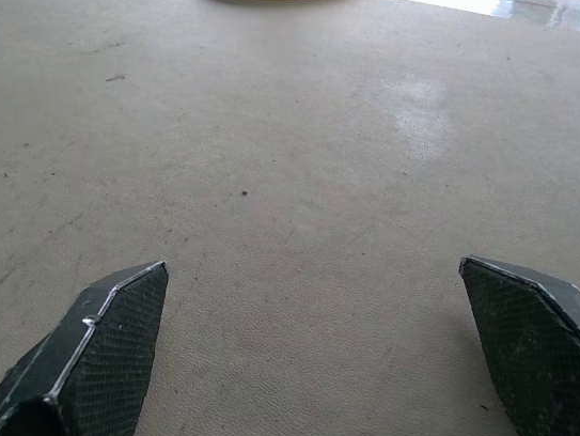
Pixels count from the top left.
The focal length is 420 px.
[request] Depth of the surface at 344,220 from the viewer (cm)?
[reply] 13.2 centimeters.
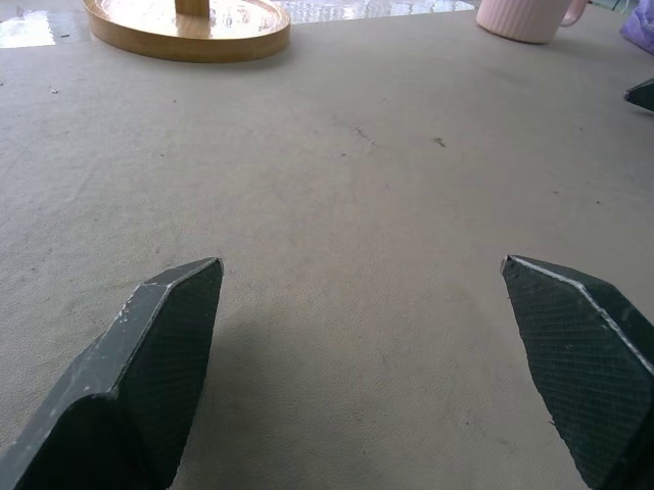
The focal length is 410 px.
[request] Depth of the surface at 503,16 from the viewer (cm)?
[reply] 38.2 centimeters.
